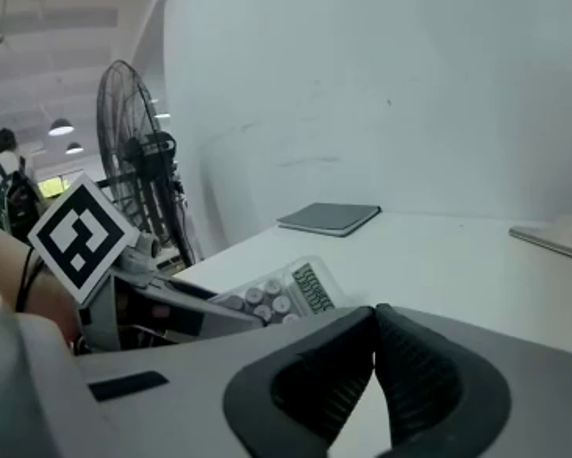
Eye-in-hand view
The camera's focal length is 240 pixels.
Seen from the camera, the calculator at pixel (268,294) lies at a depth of twenty-three centimetres.
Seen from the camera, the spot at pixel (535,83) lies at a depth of nineteen centimetres.
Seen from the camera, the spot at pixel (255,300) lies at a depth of twenty-three centimetres.
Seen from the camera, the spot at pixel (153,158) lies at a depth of one hundred five centimetres.
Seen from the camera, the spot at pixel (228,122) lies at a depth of ninety-seven centimetres.
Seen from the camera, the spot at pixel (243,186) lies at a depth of one hundred four centimetres.
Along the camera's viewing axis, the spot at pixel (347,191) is sixty-one centimetres out.
